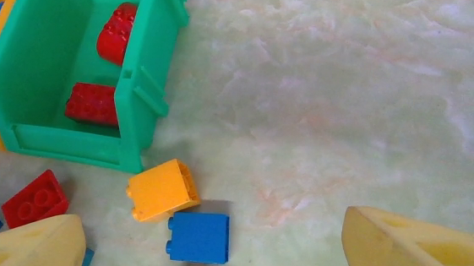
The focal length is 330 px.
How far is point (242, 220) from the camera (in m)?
0.238
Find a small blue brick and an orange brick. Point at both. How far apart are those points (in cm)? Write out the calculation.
Small blue brick: at (200, 236), depth ≈ 22.5 cm
Orange brick: at (163, 190), depth ≈ 22.7 cm
Difference in the image plane ≈ 4.0 cm
Depth difference = 22.7 - 22.5 = 0.2 cm
Straight-line distance = sqrt(difference in the image plane^2 + depth difference^2) = sqrt(4.0^2 + 0.2^2) = 4.0 cm
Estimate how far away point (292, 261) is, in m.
0.221
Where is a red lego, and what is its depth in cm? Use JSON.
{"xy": [40, 200], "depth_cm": 25.9}
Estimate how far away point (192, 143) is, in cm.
26.8
